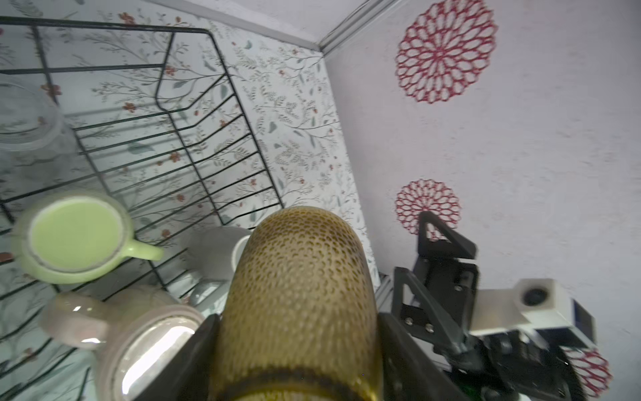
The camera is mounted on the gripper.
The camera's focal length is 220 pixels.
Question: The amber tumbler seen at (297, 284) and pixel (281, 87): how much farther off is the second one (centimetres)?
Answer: 45.9

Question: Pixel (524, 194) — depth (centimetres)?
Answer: 50.5

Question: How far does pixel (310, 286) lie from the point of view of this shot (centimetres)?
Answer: 7.6

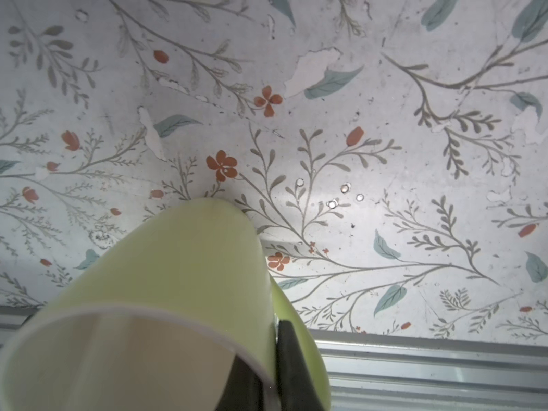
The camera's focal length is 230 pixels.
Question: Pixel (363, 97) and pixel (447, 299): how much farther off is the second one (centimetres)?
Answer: 5.3

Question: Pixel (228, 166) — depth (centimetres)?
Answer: 14.8

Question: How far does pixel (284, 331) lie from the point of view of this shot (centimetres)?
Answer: 8.4

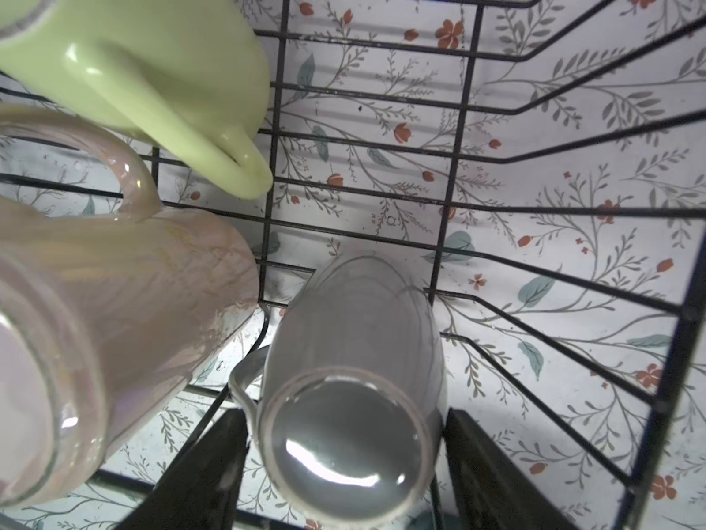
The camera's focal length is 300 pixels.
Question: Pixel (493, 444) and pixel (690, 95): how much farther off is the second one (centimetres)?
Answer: 9.6

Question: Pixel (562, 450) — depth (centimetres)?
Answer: 21.3

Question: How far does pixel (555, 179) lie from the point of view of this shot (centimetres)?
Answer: 18.8

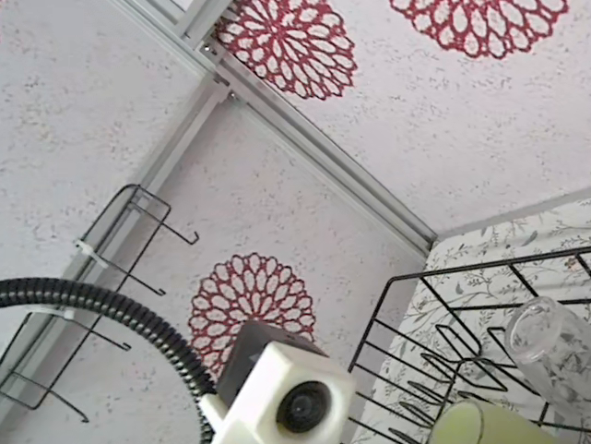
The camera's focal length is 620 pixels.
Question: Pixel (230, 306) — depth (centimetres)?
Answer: 84.3

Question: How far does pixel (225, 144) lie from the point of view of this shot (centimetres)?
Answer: 88.2

